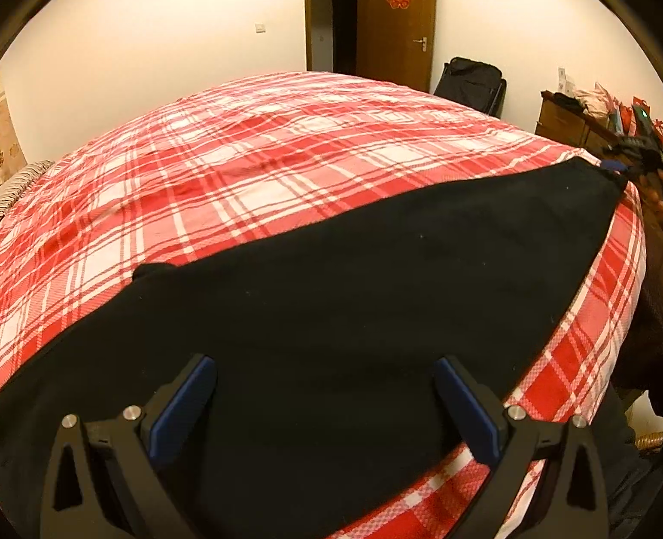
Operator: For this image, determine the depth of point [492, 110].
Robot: 1538 mm
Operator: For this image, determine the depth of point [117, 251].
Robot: 174 mm
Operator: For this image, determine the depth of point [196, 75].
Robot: 1437 mm
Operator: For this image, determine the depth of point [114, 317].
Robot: 113 mm
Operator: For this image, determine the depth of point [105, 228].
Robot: 199 mm
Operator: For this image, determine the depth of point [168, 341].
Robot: 111 mm
